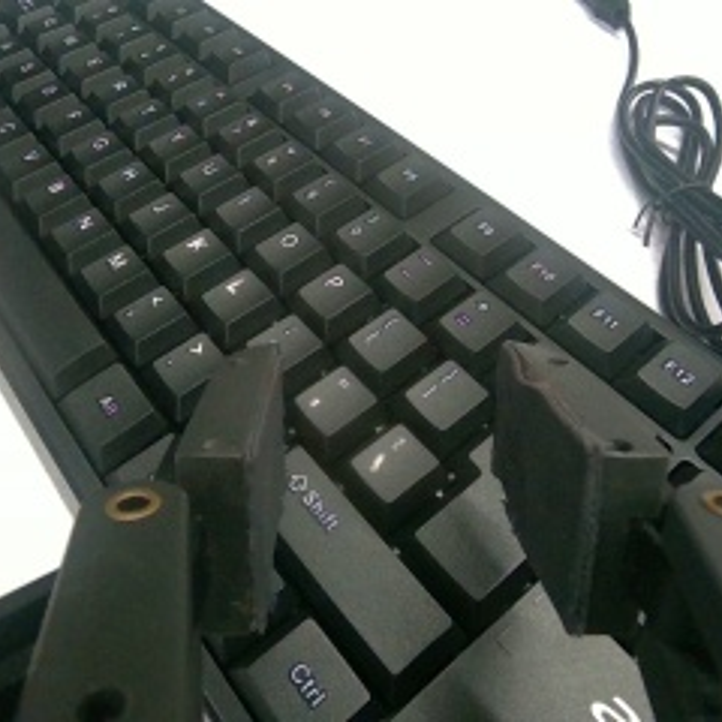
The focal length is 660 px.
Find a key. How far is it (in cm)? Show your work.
Location: (371, 603)
Opposite edges: (313, 604), (384, 543)
Size in pixels = √((384 - 313)² + (604 - 543)²) = 94 px
True size ≈ 1.7 cm
Distance from the camera = focal length × true size / size in pixels = 660 × 1.7 / 94 = 11.9 cm
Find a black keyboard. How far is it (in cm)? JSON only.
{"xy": [175, 212], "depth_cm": 17.6}
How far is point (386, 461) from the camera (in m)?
0.131
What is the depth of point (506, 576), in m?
0.117
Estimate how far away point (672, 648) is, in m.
0.068
